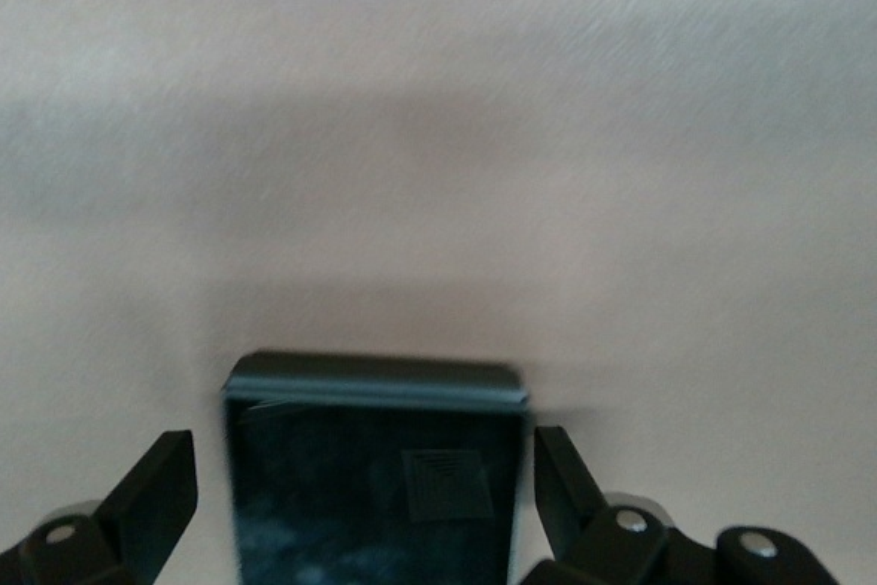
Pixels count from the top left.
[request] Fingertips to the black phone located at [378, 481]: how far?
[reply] approx. 3 centimeters
